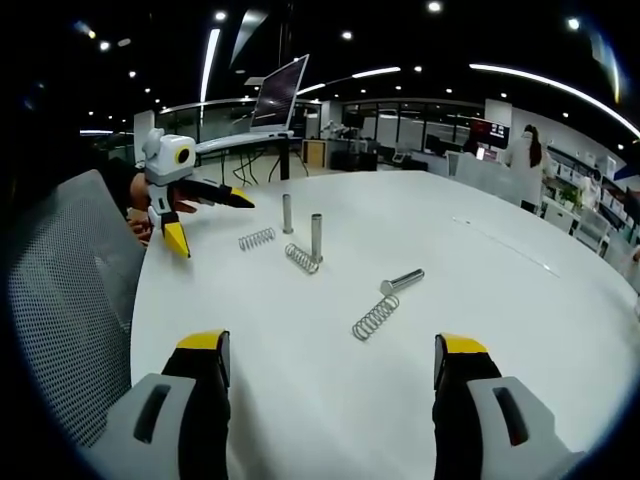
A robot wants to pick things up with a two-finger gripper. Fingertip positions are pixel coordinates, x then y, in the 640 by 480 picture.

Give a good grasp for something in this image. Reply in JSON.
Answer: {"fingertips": [[395, 274], [414, 291]]}

